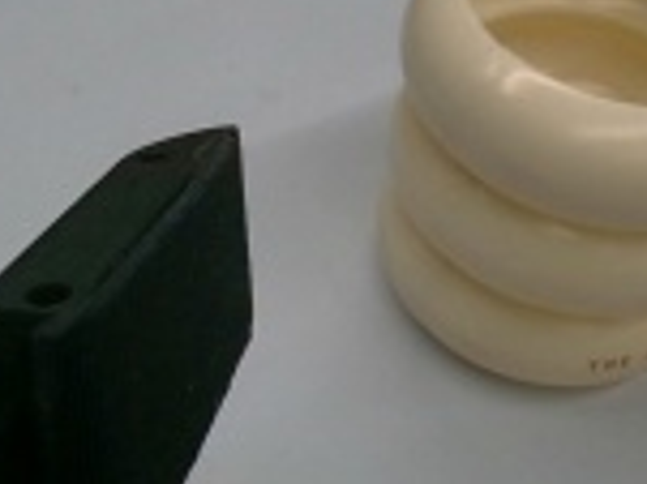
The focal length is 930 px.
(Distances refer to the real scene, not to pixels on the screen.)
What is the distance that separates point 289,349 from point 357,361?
0.062ft

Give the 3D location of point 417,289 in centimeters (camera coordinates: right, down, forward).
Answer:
(2.6, 1.3, 25.3)

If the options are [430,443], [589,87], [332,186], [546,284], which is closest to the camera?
[546,284]

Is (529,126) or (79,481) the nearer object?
(79,481)

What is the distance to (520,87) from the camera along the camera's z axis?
19.4 cm

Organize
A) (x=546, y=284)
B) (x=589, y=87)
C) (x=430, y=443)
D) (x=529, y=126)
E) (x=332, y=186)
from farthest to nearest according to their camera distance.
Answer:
(x=332, y=186) > (x=589, y=87) > (x=430, y=443) > (x=546, y=284) > (x=529, y=126)

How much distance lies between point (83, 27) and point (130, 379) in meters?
0.293

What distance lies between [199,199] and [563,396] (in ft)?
0.616

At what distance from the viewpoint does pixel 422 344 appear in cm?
26.4

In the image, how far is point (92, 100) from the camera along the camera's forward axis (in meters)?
0.324

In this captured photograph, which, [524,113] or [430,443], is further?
[430,443]

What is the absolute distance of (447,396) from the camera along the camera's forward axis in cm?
25.3

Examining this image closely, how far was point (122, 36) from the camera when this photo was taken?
0.347 m

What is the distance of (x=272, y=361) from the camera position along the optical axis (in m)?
0.259

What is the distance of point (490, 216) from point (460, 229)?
11 mm

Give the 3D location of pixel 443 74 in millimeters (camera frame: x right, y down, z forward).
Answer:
(27, -38, 206)

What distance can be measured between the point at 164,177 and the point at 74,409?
27 millimetres

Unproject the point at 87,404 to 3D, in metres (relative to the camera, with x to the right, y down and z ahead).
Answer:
(-0.017, 0.012, 0.074)

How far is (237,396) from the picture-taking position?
9.92 inches

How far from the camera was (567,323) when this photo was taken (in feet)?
0.749

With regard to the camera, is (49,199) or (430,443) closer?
(430,443)

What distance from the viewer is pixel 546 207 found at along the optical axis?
0.663 ft

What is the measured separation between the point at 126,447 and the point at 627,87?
0.230 meters
